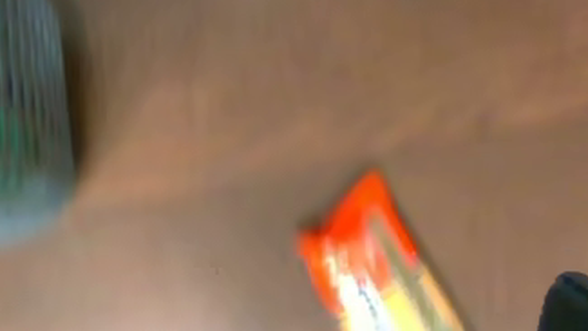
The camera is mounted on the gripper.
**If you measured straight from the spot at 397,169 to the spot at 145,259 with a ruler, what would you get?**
A straight line from the spot at 397,169 to the spot at 145,259 would be 0.237 m long.

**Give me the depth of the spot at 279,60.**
The spot at 279,60 has a depth from the camera of 0.553 m.

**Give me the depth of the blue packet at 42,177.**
This photo doesn't show any blue packet.

